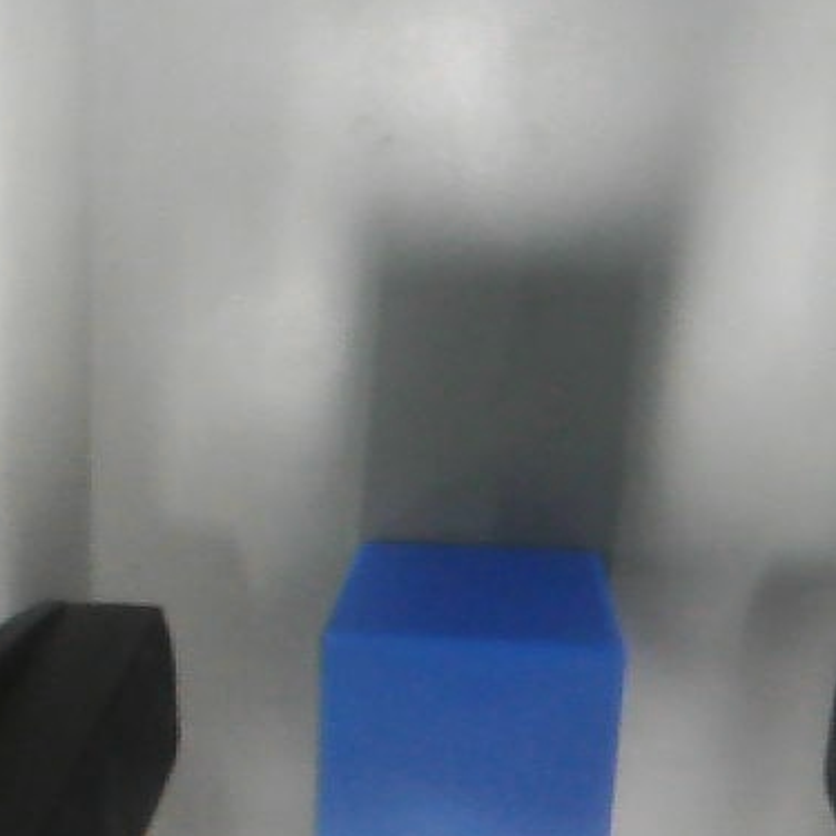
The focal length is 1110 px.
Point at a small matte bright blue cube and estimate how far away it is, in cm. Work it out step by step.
Pixel: (473, 658)
Opposite edges: (321, 723), (615, 737)
Span in the image = √((615 - 321)² + (737 - 723)²) = 294 px
Actual span ≈ 3.5 cm
Depth = focal length × actual span / span in the image = 1110 × 3.5 / 294 = 13.2 cm
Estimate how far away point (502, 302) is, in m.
0.151
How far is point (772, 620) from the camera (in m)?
0.163
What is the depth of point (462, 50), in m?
0.143
